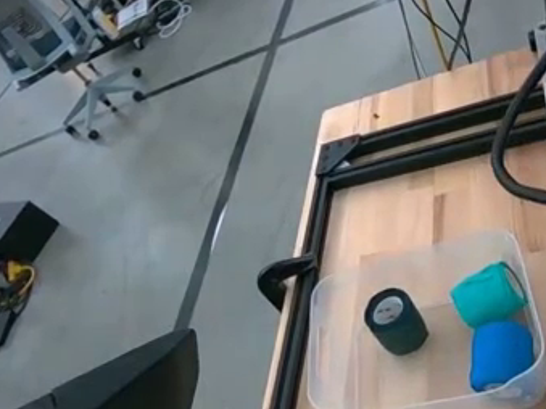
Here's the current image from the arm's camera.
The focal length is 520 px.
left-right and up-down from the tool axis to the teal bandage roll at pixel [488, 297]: 12.5 centimetres to the right, 13.0 centimetres down
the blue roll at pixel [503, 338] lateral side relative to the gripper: Right
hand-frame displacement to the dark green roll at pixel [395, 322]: 4.9 centimetres to the right, 16.6 centimetres down, 33.4 centimetres forward
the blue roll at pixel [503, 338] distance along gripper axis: 28.1 centimetres
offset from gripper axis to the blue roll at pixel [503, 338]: 13.1 centimetres to the right, 15.4 centimetres down
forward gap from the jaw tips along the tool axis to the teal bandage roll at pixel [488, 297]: 31.2 centimetres
